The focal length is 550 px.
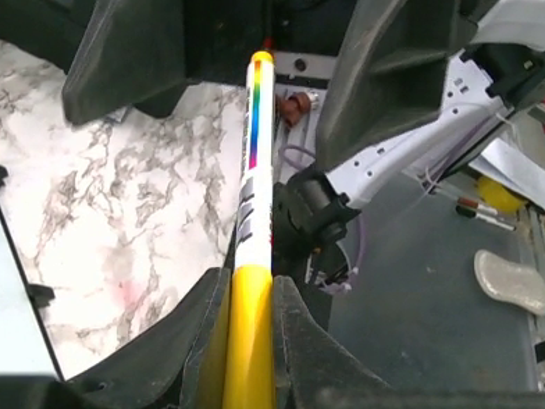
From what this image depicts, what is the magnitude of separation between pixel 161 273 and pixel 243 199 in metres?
0.492

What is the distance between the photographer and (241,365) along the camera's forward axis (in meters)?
0.122

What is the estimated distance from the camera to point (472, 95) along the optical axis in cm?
53.9

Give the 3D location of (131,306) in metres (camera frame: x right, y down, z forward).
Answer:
(-0.154, 0.111, 0.589)

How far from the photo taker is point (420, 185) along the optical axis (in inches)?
38.07

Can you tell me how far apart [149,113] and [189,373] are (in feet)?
2.325

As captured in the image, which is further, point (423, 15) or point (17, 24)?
point (17, 24)

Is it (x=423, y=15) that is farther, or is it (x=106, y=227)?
(x=106, y=227)

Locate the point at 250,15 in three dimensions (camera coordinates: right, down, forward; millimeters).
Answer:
(-9, -76, 222)

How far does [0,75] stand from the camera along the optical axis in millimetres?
676

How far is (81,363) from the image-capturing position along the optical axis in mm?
531

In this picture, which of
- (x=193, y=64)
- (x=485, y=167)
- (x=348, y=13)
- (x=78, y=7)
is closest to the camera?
(x=348, y=13)

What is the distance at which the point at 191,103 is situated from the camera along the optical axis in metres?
0.811

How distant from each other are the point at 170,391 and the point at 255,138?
0.114 metres

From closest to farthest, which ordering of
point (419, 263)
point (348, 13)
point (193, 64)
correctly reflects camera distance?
point (348, 13) < point (193, 64) < point (419, 263)

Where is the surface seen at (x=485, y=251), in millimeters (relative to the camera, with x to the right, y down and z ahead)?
(365, 80, 930)

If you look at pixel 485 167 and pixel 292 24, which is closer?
pixel 292 24

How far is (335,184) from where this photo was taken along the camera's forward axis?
62.1cm

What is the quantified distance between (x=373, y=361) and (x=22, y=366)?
427mm

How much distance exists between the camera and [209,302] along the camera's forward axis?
0.115 meters

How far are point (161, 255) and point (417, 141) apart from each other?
31.7 cm

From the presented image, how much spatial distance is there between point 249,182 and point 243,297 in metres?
0.040

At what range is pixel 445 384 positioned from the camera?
0.737 metres
